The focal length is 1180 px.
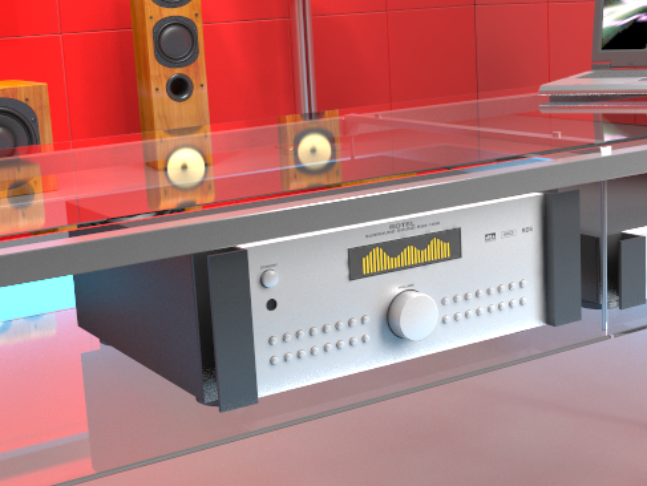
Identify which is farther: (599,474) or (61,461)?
(599,474)

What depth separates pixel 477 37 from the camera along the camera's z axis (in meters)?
5.49

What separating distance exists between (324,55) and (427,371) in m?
4.02

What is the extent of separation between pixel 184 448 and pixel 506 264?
0.40m

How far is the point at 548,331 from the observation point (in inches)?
50.4

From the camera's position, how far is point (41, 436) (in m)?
1.06

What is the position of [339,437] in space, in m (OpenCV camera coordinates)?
(0.03, 0.38, 2.30)

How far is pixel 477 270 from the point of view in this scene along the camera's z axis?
1.19 m

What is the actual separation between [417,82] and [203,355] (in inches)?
174

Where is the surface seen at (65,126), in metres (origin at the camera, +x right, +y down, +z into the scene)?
(-0.99, -0.45, 4.53)

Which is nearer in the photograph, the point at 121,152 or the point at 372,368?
the point at 372,368

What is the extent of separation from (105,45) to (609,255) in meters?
3.54

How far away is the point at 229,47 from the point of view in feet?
15.9

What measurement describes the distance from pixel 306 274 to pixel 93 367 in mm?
298

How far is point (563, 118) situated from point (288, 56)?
367cm

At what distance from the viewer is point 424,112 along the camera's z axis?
5.14 feet

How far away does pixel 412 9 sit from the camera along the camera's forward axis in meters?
5.29

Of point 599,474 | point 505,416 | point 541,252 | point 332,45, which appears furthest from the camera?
point 332,45

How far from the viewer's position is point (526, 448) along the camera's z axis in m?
2.20

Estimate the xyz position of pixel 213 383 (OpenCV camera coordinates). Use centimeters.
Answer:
(-10, 13, 107)

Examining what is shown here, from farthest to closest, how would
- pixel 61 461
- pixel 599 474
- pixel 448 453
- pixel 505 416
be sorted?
1. pixel 505 416
2. pixel 448 453
3. pixel 599 474
4. pixel 61 461

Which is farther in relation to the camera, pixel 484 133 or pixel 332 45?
pixel 332 45

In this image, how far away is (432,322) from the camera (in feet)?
3.76
